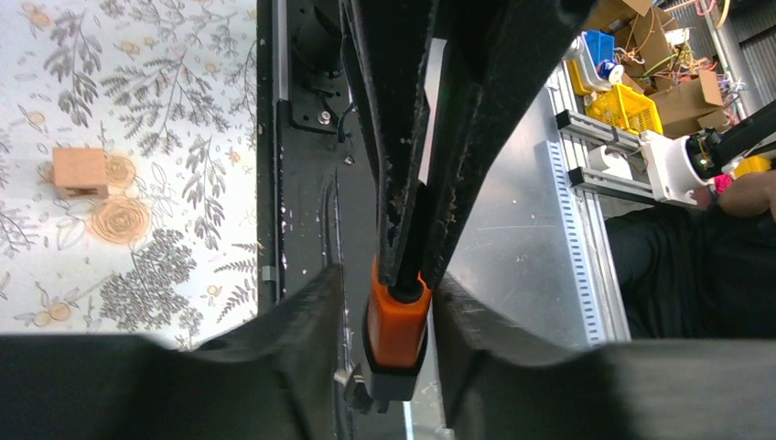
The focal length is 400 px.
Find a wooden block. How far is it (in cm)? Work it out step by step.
Pixel: (79, 162)
Opposite edges: (80, 148), (80, 197)
Apparent span = 197 - 148 = 49 px
Physical span ~ 3.7 cm
Depth = focal length * physical span / apparent span = 400 * 3.7 / 49 = 30.2 cm
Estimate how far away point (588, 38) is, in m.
2.499
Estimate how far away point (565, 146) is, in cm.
70.4
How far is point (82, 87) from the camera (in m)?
0.324
